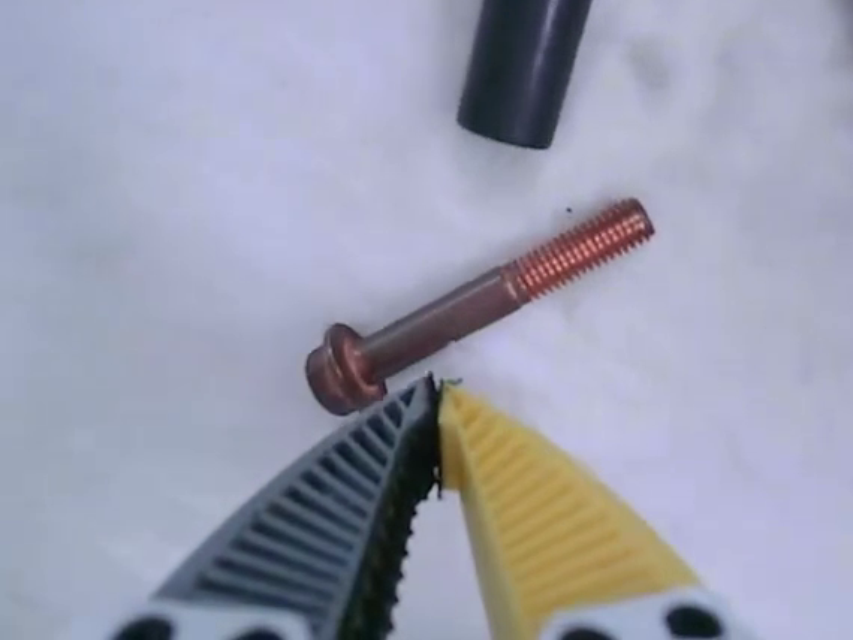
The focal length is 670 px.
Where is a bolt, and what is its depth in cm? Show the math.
Pixel: (479, 298)
Opposite edges: (308, 384), (653, 231)
Size in pixels = √((653 − 308)² + (384 − 231)²) = 377 px
True size ≈ 7.8 cm
Distance = focal length × true size ÷ size in pixels = 670 × 7.8 ÷ 377 = 13.9 cm
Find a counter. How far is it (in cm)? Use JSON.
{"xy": [181, 102], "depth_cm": 13.1}
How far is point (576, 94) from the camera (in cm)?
12.6
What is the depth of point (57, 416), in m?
0.156
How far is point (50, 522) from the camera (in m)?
0.167
